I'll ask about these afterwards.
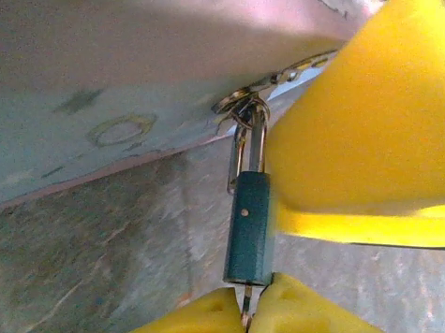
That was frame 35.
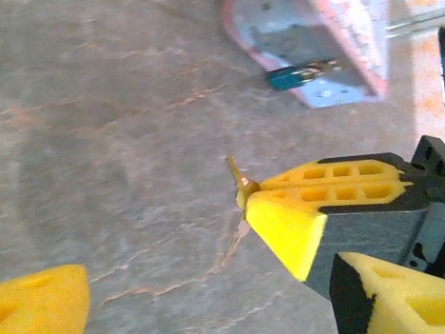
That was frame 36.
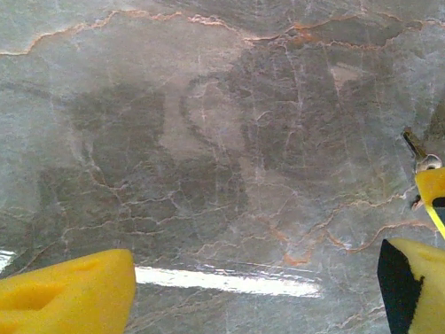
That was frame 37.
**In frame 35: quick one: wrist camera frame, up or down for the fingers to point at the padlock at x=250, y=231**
up

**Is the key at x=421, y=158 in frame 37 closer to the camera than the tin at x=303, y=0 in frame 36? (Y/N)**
Y

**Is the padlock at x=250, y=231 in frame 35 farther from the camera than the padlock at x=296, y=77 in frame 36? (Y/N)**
N

